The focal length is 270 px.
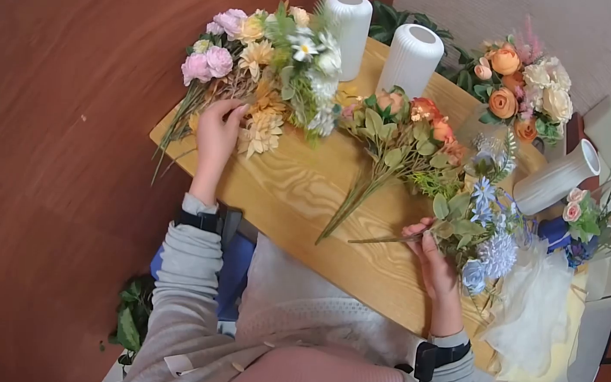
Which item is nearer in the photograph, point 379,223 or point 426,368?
point 426,368

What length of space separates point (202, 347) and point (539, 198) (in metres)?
0.685

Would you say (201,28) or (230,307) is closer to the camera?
(201,28)

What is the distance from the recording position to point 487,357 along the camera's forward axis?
361mm

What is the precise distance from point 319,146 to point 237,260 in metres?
0.385

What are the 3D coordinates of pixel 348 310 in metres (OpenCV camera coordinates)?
(0.095, 0.269, 0.550)

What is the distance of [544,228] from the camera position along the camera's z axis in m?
0.445

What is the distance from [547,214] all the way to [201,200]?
760 mm

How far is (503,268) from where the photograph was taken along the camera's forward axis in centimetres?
26.7

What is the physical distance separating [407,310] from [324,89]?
0.400 meters

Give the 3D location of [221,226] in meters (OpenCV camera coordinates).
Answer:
(-0.135, 0.056, 0.407)

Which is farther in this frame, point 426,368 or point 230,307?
point 230,307

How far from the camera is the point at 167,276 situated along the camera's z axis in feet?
1.136

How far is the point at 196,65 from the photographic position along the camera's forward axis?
1.403 ft

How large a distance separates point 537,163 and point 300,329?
753mm

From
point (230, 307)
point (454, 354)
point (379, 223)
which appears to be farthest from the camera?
point (230, 307)

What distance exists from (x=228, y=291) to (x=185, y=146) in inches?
16.14

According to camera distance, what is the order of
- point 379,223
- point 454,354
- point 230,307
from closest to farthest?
point 454,354, point 379,223, point 230,307

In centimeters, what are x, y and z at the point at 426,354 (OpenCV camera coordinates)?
(18.2, 25.1, 31.5)

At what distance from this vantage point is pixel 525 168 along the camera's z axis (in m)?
0.513

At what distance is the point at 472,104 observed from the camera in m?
0.583

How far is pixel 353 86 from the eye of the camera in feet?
1.933

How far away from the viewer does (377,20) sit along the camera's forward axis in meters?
1.146
